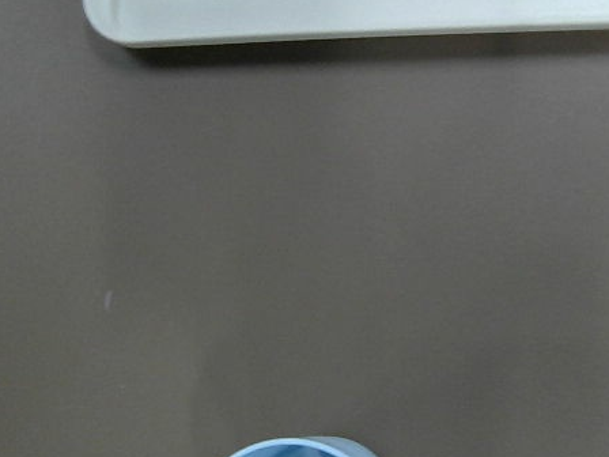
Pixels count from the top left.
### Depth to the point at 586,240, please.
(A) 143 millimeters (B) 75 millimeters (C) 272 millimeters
(C) 272 millimeters

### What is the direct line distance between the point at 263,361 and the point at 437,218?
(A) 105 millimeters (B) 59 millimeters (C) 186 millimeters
(A) 105 millimeters

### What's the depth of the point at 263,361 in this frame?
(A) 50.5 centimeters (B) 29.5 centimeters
(B) 29.5 centimeters

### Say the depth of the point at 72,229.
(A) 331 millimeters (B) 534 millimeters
(A) 331 millimeters

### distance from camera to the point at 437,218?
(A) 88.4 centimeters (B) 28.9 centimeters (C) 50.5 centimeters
(B) 28.9 centimeters

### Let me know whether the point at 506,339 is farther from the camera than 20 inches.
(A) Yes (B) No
(B) No

